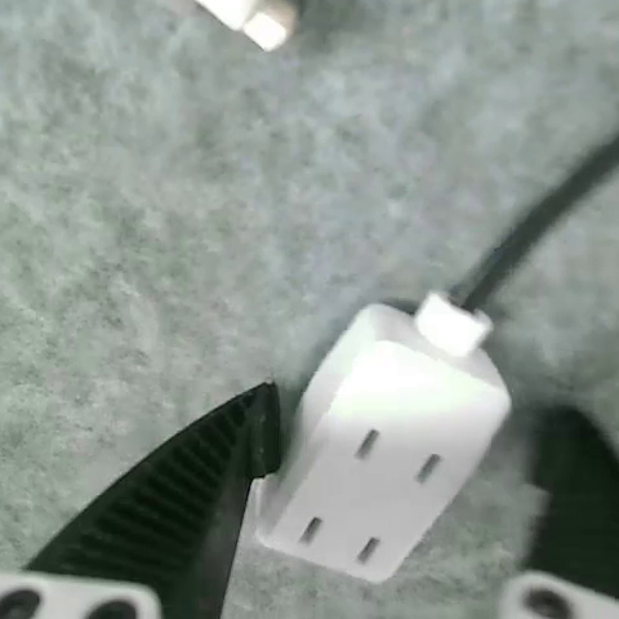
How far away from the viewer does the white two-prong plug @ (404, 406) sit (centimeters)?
9.3 centimetres

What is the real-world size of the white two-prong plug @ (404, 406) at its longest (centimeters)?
5.4 centimetres

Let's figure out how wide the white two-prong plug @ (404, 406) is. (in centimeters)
3.2 centimetres

